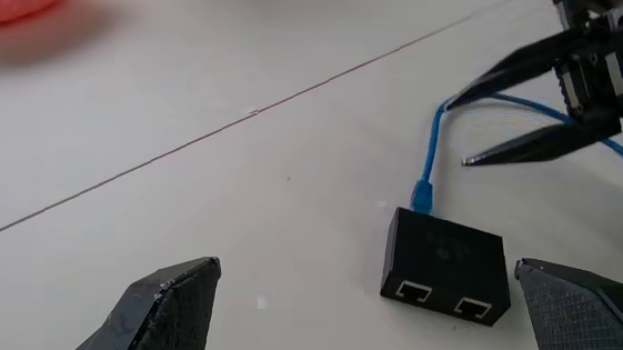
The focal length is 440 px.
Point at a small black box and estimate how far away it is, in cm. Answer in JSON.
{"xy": [443, 266], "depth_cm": 19.5}
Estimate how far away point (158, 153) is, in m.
0.223
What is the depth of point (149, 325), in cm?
6.7
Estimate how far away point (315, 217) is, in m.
0.217
